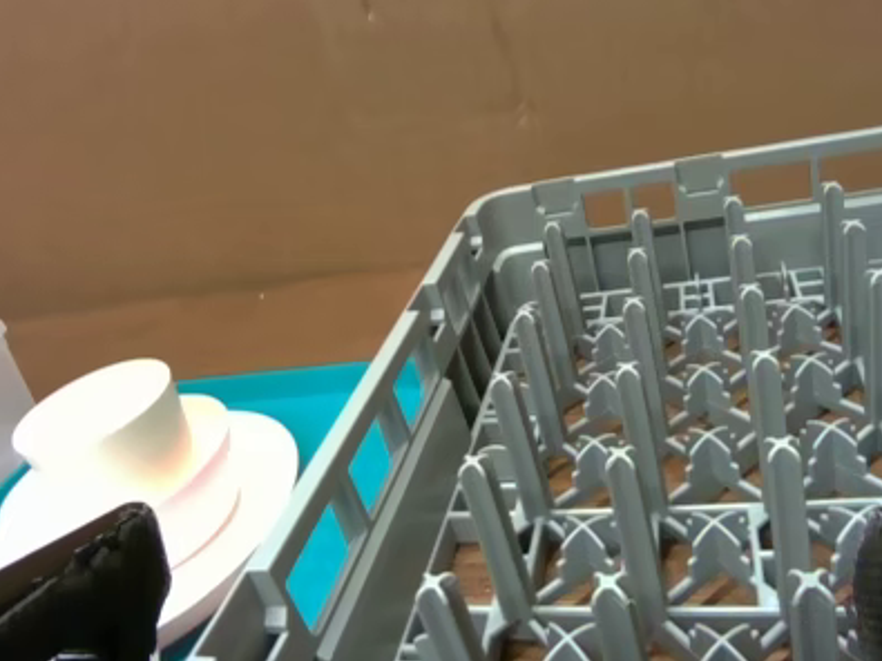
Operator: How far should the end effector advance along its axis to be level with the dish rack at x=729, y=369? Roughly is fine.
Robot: About 28cm
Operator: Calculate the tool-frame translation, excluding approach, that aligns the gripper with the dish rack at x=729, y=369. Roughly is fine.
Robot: 12cm to the right, 14cm down
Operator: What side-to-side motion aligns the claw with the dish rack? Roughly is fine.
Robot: 12cm to the right
